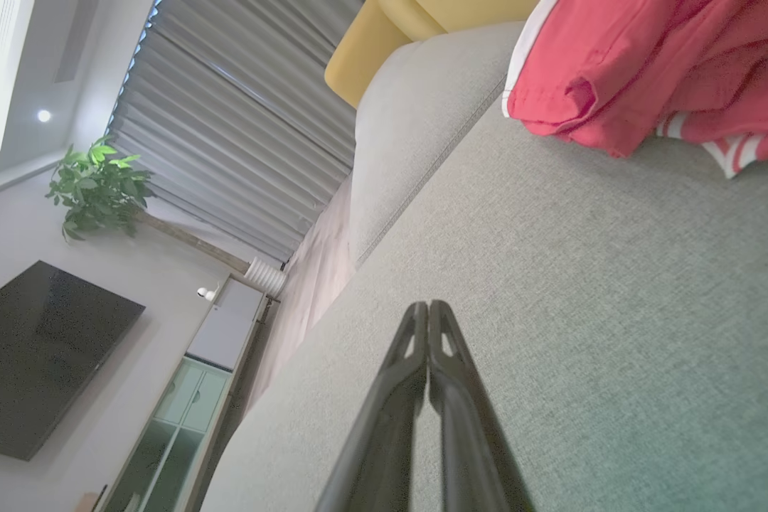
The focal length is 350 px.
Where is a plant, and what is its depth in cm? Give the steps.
Position in the image: (97, 189)
Edge pixels: (95, 141), (100, 229)
Span in the image = sqrt((100 - 95)^2 + (229 - 141)^2) = 88 px
Physical span ≈ 73.8 cm
Depth = focal length * physical span / span in the image = 350 * 73.8 / 88 = 293.5 cm
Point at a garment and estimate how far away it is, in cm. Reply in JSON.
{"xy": [680, 65], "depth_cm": 12.7}
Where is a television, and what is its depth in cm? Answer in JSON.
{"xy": [33, 356], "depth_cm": 189.9}
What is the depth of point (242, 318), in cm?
280.2
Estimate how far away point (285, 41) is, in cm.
307.5
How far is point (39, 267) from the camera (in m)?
2.25
